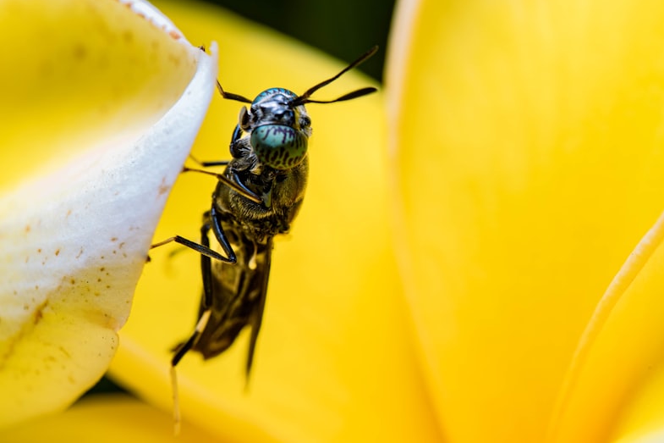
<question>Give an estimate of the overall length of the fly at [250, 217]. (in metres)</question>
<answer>0.020 metres</answer>
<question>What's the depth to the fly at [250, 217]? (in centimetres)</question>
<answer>7.1 centimetres</answer>
